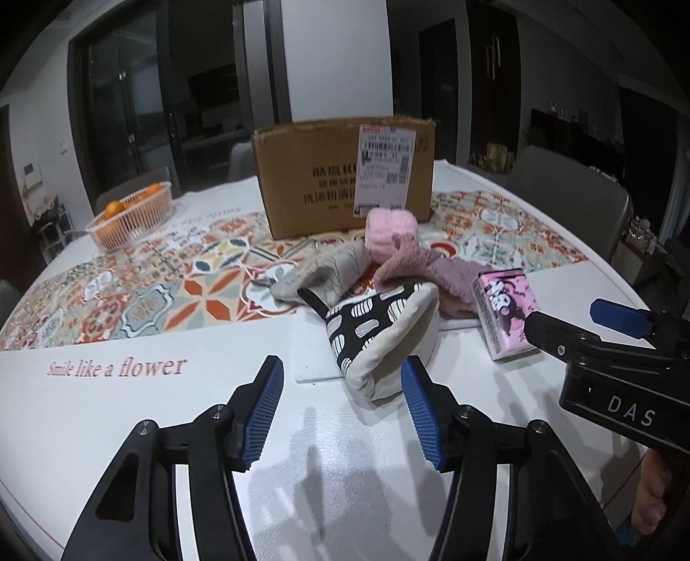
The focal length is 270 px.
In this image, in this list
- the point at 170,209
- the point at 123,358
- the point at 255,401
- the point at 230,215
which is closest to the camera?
the point at 255,401

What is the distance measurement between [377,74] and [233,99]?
2.562 meters

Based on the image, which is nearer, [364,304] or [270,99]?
[364,304]

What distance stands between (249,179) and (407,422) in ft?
2.385

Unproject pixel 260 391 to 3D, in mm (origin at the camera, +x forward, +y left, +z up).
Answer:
(90, 30, -36)

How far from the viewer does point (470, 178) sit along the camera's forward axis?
575 millimetres

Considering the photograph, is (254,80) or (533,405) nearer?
(533,405)

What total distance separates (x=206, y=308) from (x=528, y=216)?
1.787ft

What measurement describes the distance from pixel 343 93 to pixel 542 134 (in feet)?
7.293

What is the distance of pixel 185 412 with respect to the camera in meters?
0.165

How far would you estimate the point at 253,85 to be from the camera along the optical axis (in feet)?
3.858

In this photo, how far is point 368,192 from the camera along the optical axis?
32.8 cm

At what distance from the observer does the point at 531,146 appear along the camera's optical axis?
47.4cm

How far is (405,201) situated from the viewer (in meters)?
0.342

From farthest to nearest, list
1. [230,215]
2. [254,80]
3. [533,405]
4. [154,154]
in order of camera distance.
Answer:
[154,154], [254,80], [230,215], [533,405]

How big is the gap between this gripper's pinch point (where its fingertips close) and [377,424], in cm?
6.3

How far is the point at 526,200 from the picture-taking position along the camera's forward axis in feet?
1.639

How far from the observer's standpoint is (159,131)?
2258 mm

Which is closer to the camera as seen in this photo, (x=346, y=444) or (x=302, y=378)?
(x=346, y=444)

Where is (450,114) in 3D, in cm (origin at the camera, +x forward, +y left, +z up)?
(228.3, -120.8, 199.5)

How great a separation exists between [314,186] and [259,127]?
4.800 feet

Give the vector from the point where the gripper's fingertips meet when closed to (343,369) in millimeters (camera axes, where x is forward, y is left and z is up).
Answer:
(24, -1, -11)

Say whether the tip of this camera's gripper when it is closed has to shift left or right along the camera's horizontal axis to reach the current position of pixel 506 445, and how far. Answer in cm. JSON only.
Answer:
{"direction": "right", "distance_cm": 5.2}

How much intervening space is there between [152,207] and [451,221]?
1.969ft

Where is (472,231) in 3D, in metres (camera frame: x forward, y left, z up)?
(0.349, -0.191, 0.091)

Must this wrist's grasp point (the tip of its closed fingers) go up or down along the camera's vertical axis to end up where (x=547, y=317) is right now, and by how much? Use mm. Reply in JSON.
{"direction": "up", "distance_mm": 22}

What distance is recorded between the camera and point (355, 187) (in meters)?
0.321
